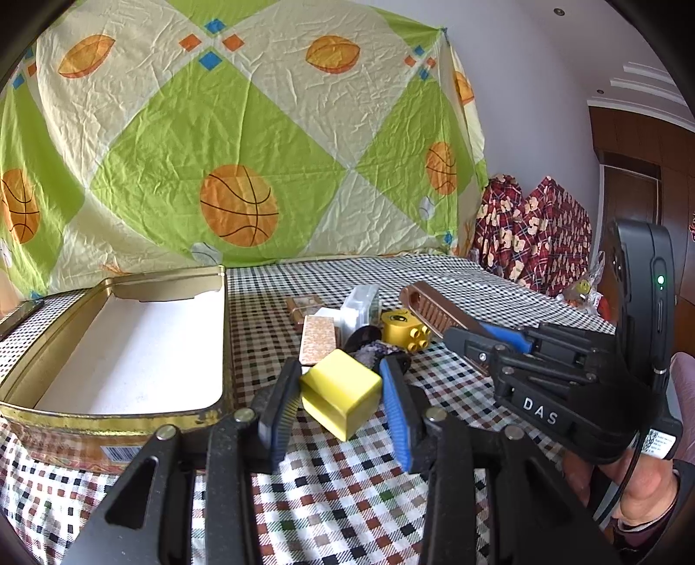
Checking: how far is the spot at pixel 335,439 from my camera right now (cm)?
15.4 cm.
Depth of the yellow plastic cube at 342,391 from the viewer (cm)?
10.4 cm.
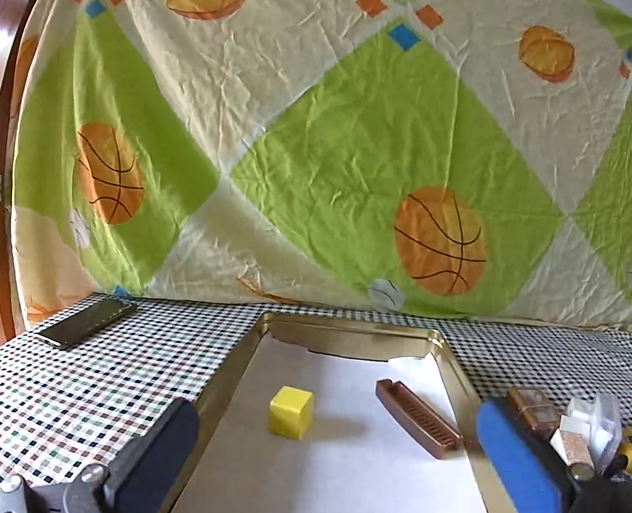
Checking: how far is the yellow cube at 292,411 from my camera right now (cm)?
22.0 cm.
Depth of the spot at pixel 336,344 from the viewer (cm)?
36.2 cm.
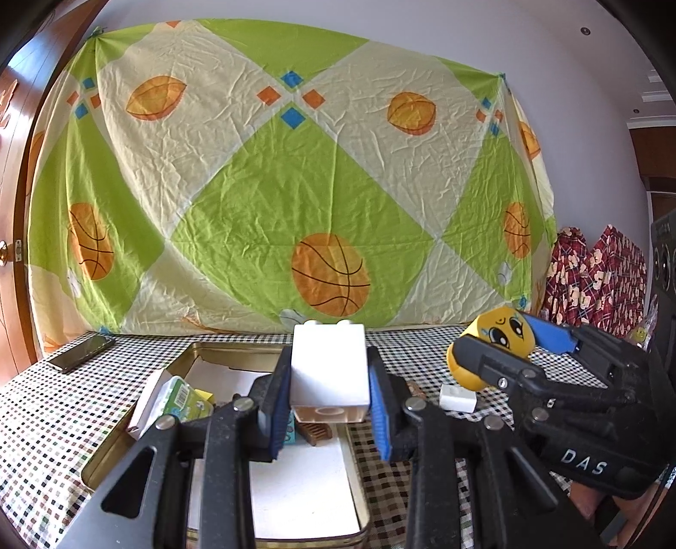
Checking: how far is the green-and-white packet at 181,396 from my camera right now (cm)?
17.7 cm.
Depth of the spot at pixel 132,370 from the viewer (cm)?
29.7 cm.
